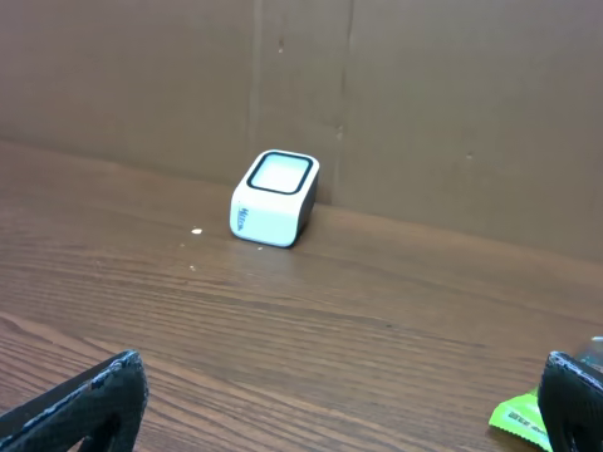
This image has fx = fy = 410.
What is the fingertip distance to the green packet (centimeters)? 25.6 centimetres.
